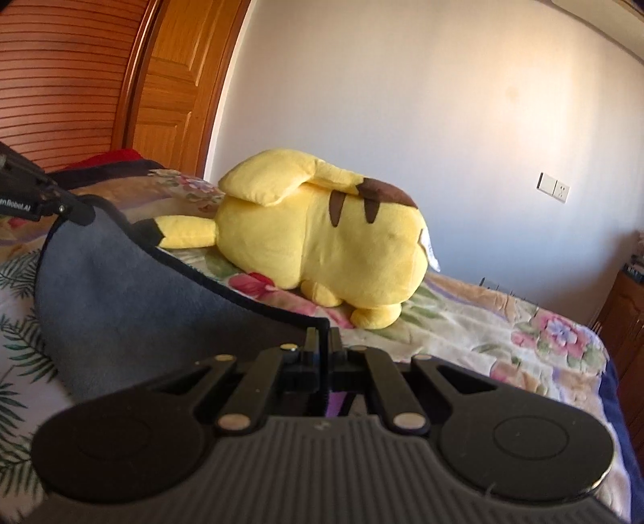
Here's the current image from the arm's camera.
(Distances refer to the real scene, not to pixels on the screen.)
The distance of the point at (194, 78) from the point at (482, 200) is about 1.62 m.
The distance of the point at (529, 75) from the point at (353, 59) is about 0.89 m.
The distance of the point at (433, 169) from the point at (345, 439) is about 1.40 m.
